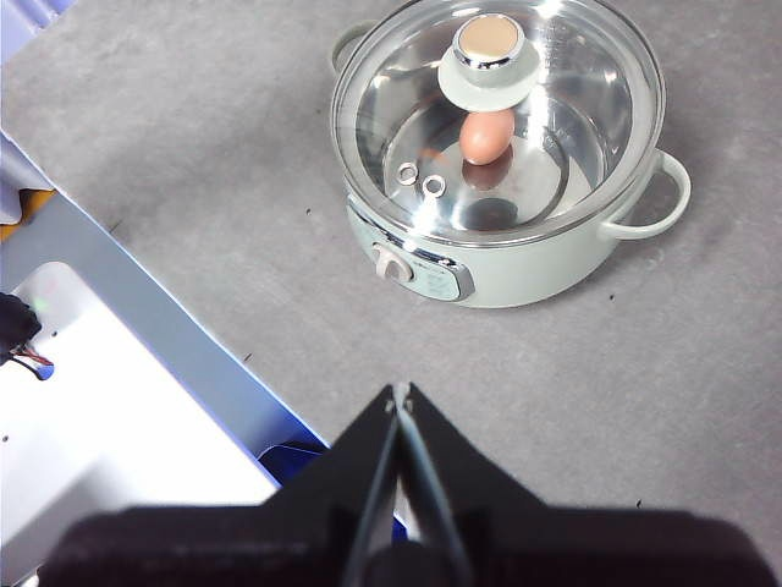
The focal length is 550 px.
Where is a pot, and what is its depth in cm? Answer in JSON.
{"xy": [527, 263], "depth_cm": 38.3}
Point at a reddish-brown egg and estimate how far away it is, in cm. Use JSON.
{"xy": [485, 136], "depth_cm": 45.5}
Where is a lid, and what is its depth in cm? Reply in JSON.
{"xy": [496, 54], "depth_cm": 34.7}
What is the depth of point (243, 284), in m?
0.534
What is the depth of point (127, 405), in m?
0.508
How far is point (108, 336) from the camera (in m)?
0.544
